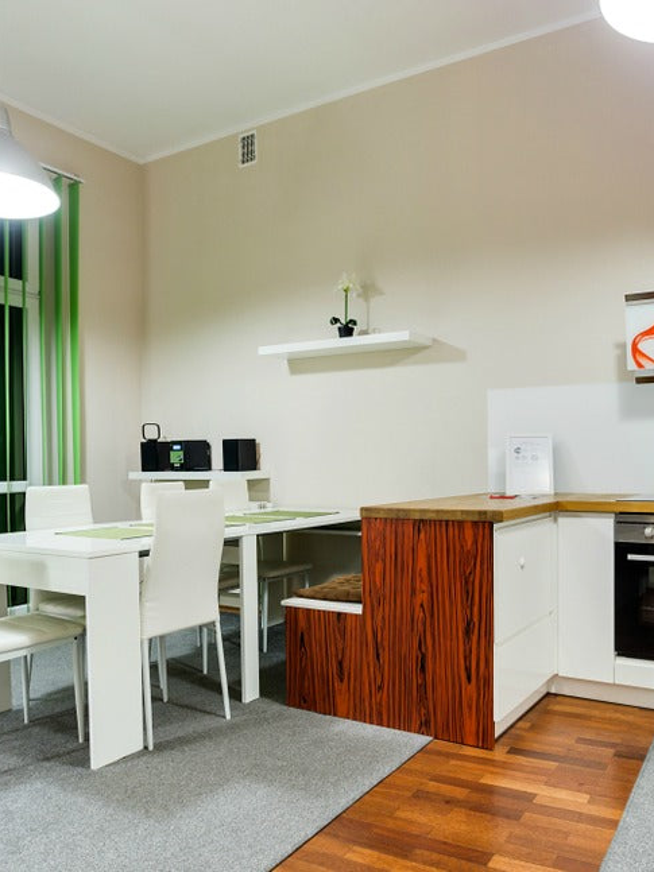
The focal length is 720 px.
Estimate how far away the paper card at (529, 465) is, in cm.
350.6
